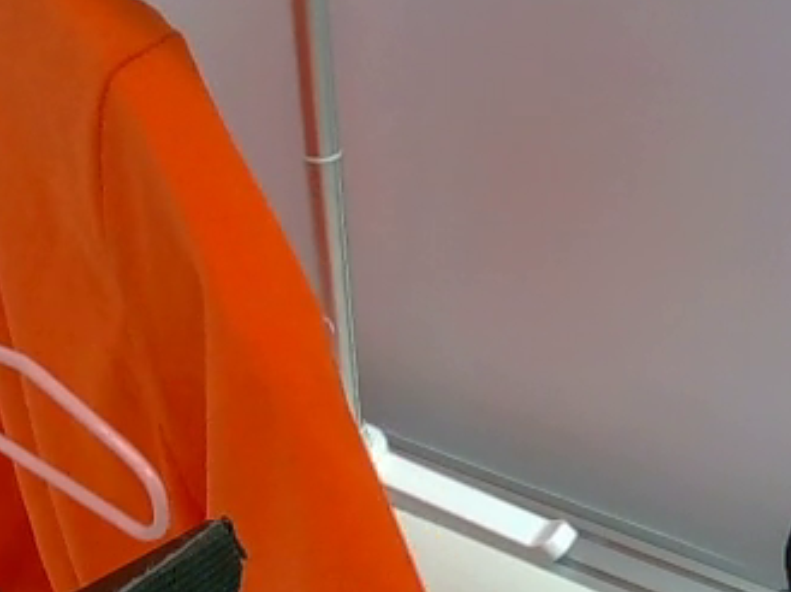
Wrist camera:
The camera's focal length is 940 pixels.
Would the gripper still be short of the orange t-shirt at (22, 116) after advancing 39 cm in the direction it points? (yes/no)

no

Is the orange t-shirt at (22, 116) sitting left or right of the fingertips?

Pretty sure it's left.

